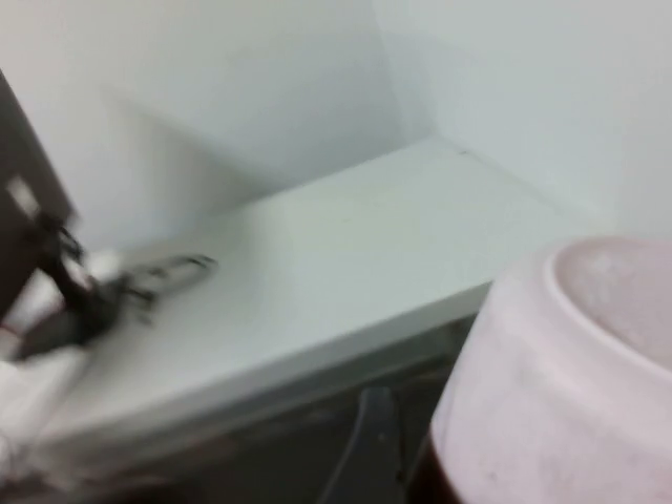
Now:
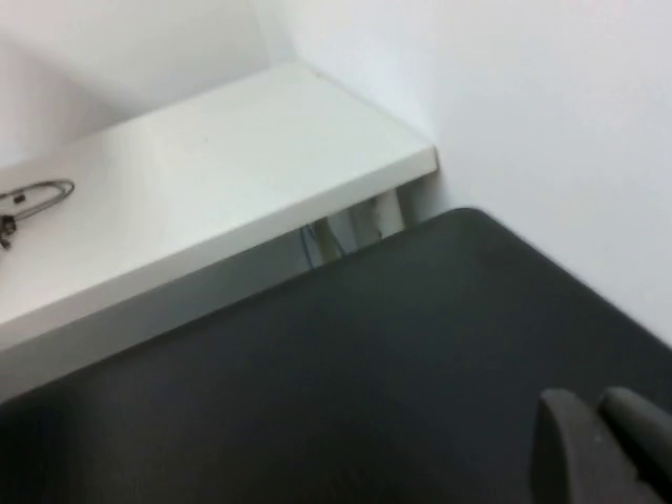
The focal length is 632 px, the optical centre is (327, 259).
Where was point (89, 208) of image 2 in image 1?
[230, 289]
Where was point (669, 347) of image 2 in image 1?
out of view
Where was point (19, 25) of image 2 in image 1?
[171, 107]
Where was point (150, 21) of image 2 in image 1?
[294, 102]
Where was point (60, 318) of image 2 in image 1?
[199, 409]
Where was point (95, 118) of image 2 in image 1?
[235, 195]
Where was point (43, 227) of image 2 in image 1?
[185, 307]
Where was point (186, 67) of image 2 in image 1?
[325, 146]
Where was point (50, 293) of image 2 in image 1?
[191, 381]
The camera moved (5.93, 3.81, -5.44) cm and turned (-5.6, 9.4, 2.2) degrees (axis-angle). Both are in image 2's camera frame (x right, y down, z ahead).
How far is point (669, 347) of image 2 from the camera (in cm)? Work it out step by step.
Match in image 1: out of view, so can't triangulate
Depth by eye ~ 52.7 cm
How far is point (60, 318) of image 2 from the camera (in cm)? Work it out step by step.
Match in image 1: (199, 409)
Lens distortion: small
Corrected for the turn = (199, 409) rotated by (5.6, -9.4, -2.2) degrees = (95, 357)
Shift in y = 357 - 318 = 39 px
Pixels from centre = 357 - 259 = 98 px
Depth = (focal length * move down - pixels from centre * move ahead) / shift = (632 * 3.81 - 98 * (-5.44)) / 39 = (2407.92 - (-533.12)) / 39 = 2941.04 / 39 = 75.4 cm
